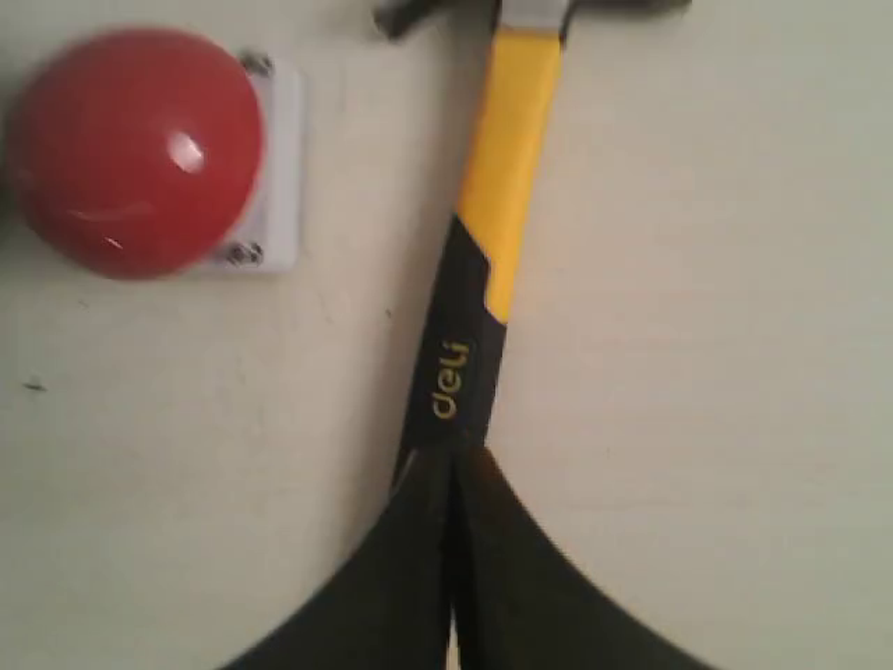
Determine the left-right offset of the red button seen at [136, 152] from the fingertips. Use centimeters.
10.1 to the left

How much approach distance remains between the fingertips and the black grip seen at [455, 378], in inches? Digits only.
4.7

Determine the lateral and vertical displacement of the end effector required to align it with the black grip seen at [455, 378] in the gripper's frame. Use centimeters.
0.4 to the right, then 3.5 down

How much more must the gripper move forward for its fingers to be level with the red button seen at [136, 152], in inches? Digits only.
5.1

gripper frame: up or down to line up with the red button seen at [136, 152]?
up

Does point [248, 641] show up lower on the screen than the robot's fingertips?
yes

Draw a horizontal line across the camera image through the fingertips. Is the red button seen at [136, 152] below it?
no

